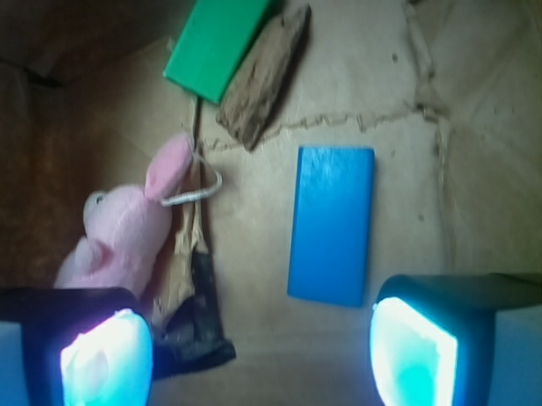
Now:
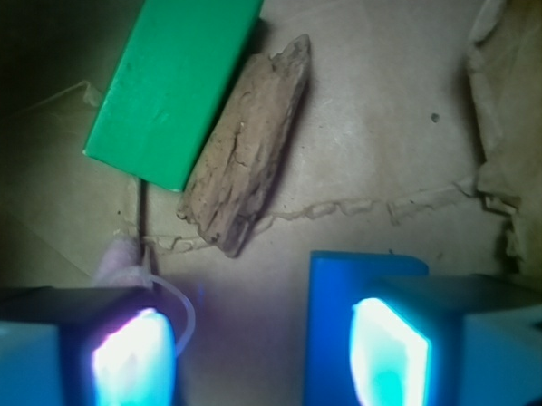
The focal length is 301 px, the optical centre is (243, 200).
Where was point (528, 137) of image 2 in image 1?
[461, 67]
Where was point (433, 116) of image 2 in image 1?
[393, 57]
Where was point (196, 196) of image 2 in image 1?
[227, 103]
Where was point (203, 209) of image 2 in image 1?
[231, 111]
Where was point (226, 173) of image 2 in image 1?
[246, 88]
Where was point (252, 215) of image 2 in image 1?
[262, 119]
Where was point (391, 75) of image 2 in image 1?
[366, 29]
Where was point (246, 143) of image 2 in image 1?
[260, 70]
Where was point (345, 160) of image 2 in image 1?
[330, 88]
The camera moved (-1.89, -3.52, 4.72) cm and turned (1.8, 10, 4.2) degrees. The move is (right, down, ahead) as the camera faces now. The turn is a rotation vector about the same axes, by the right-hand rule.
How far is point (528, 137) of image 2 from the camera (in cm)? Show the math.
In image 1: (461, 67)
Lens distortion: too large to triangulate
Depth: about 7.5 cm
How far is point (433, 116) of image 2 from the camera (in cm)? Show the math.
In image 1: (393, 57)
Lens distortion: too large to triangulate
Depth: about 8.3 cm
